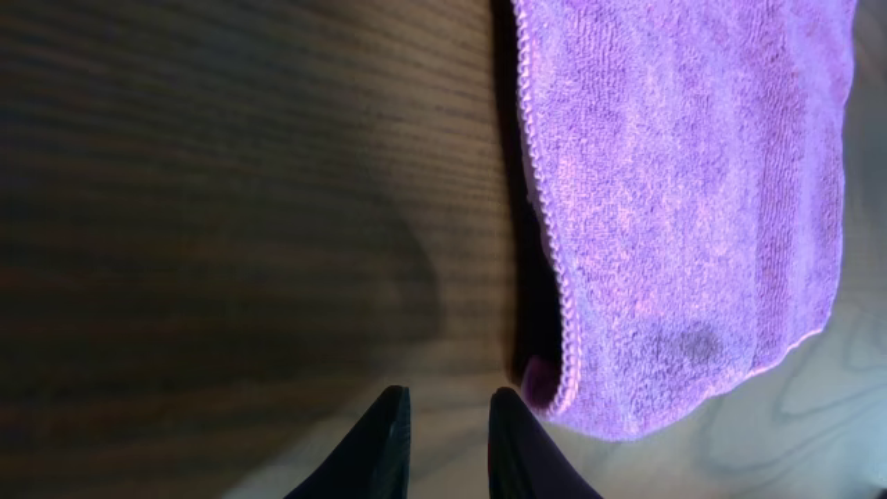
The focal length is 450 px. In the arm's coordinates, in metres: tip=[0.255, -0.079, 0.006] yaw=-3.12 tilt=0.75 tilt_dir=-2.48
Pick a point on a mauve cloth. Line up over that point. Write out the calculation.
Mauve cloth: pixel (685, 92)
Going straight down, the gripper lands at: (397, 385)
Error right in the image ≈ 0.123 m
Error up in the image ≈ 0.093 m
Image right, in the arm's axes = (cos(yaw), sin(yaw)) = (cos(-3.12), sin(-3.12)) = (-1.000, -0.022)
Image up, in the arm's axes = (-sin(yaw), cos(yaw)) = (0.022, -1.000)
Move = error right * image right + error up * image up = 0.123 * (-1.000, -0.022) + 0.093 * (0.022, -1.000) = (-0.121, -0.096) m
Goal = tip + move = (0.255, -0.079) + (-0.121, -0.096) = (0.134, -0.175) m
Distance to move = sqrt((-0.121)^2 + (-0.096)^2) = 0.154 m
Lined up already (within 0.02 m)? 0.154 >= 0.02, so no
